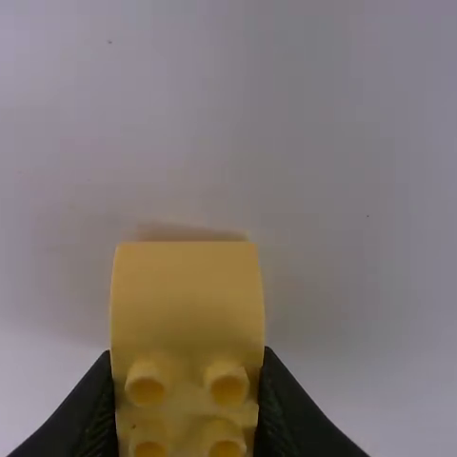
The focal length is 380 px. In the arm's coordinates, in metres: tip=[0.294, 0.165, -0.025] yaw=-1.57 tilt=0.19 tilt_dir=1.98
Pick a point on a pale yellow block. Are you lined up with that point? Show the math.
Pale yellow block: at (187, 307)
Spot straight below the gripper: (185, 369)
Gap right in the picture: about 0.001 m
Gap up in the picture: about 0.027 m
Picture right, in the arm's axes = (cos(yaw), sin(yaw)) = (cos(-1.57), sin(-1.57)) = (0.001, -1.000)
Picture up, in the arm's axes = (-sin(yaw), cos(yaw)) = (1.000, 0.001)
Move = gap right * picture right + gap up * picture up = 0.001 * (0.001, -1.000) + 0.027 * (1.000, 0.001) = (0.027, -0.001) m
Target = tip + move = (0.294, 0.165) + (0.027, -0.001) = (0.321, 0.164) m
Length of the move = sqrt(0.027^2 + (-0.001)^2) = 0.027 m
Lined up (within 0.02 m)? 0.027 >= 0.02, so no
